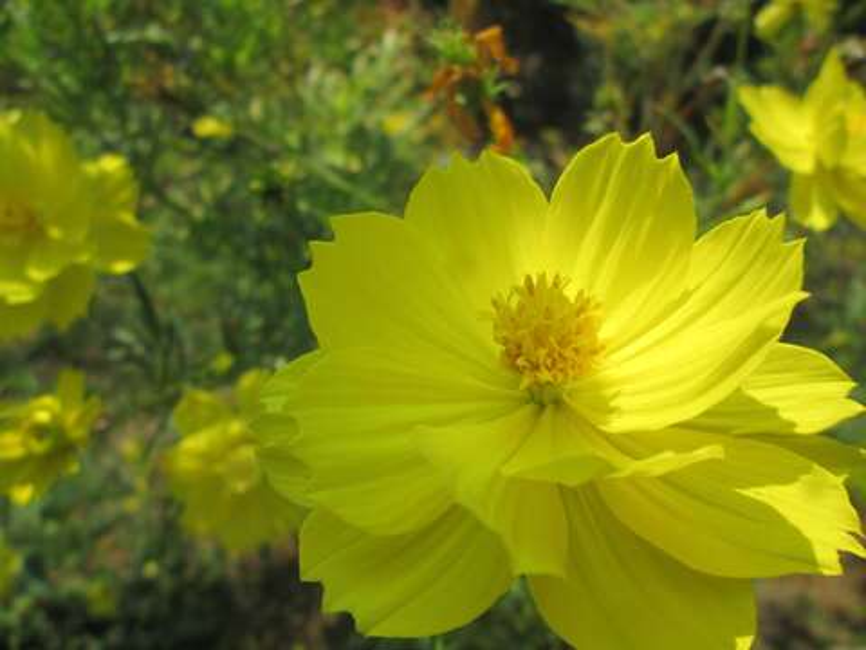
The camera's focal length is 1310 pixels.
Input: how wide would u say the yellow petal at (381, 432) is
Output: 1.8 cm
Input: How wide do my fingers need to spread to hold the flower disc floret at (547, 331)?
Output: 1.1 cm
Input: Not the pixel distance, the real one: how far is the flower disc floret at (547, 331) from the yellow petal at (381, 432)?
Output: 2.0 cm
